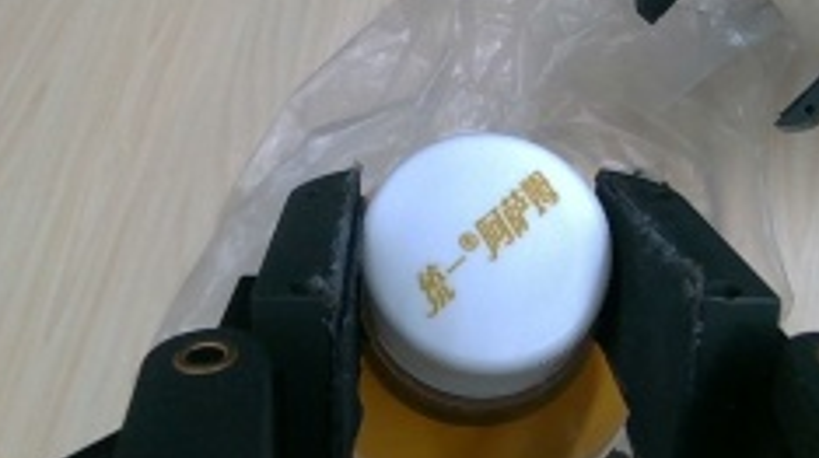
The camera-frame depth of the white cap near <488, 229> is 3.6 inches.
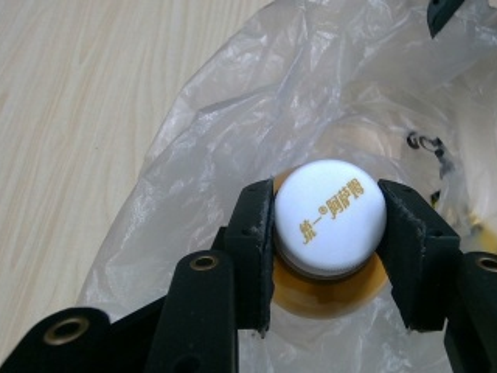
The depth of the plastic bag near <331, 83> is 7.8 inches.
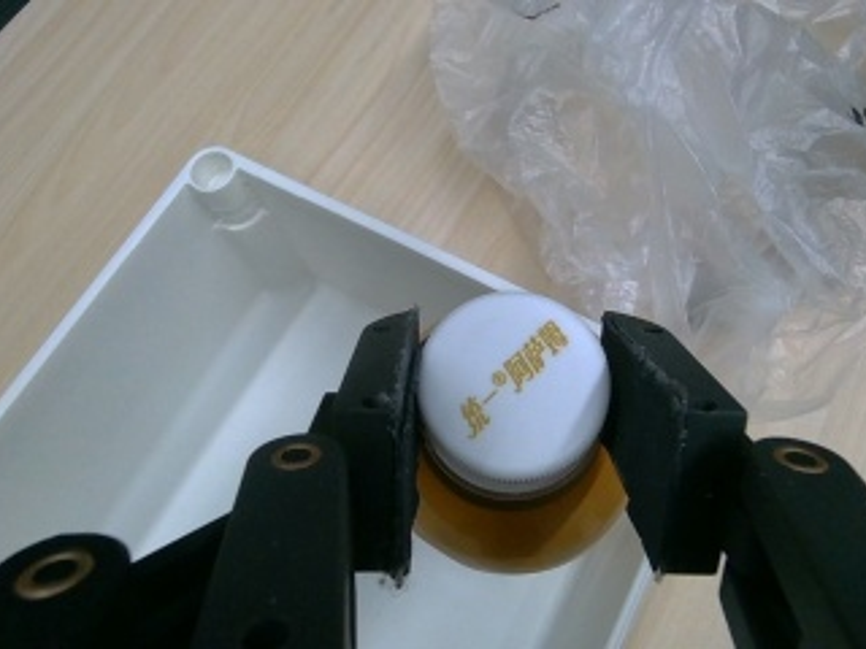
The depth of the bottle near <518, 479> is 3.4 inches.
